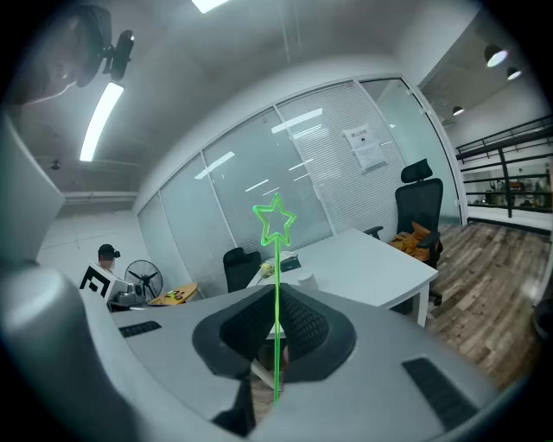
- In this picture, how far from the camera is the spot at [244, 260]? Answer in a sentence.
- It's about 1.28 meters away.
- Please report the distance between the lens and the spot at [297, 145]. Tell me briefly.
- 1.26 meters, roughly.
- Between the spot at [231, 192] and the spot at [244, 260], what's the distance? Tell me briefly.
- approx 0.79 meters
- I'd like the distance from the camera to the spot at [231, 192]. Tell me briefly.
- 1.46 meters or so.
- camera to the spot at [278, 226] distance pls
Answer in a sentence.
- That's 1.38 meters.
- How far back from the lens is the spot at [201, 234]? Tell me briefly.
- Somewhere near 1.60 meters.
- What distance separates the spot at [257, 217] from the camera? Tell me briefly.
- Looks like 1.43 meters.
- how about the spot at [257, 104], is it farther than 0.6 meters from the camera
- yes
